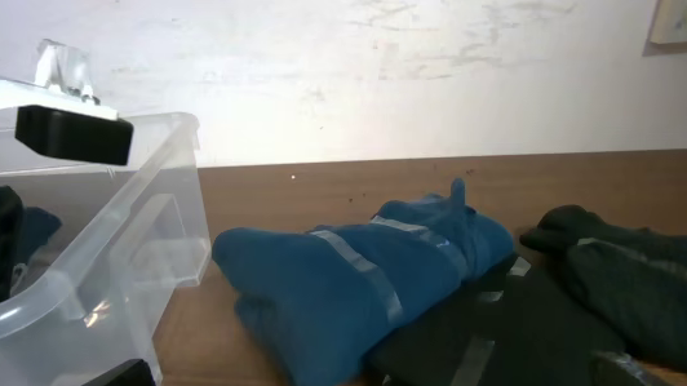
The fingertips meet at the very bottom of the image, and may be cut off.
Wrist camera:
### Is the container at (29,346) at a distance of less than 0.3 metres from the tips of the gripper fingers? (yes/no)
Yes.

### I want to know the distance between the gripper fingertips and the blue garment at (336,283). (in meters)
0.17

